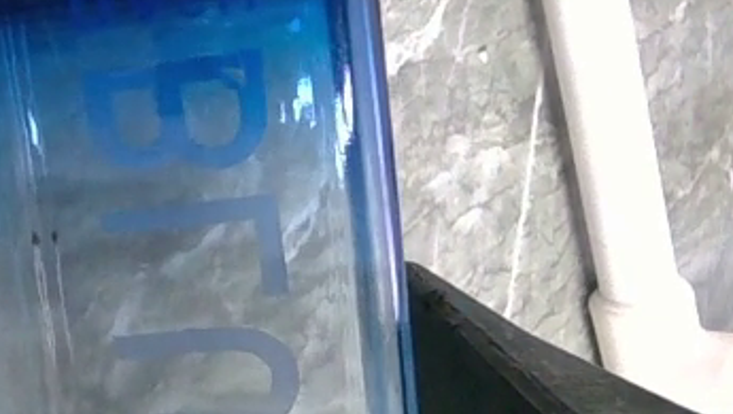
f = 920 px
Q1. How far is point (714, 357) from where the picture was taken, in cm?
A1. I'd say 33.1 centimeters.

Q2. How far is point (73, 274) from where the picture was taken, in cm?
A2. I'd say 9.7 centimeters.

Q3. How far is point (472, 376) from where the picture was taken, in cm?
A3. I'd say 11.0 centimeters.

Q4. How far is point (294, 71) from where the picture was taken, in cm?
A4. I'd say 9.8 centimeters.

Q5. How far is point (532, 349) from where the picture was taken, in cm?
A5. I'd say 11.1 centimeters.

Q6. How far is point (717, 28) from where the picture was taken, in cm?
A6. I'd say 43.0 centimeters.

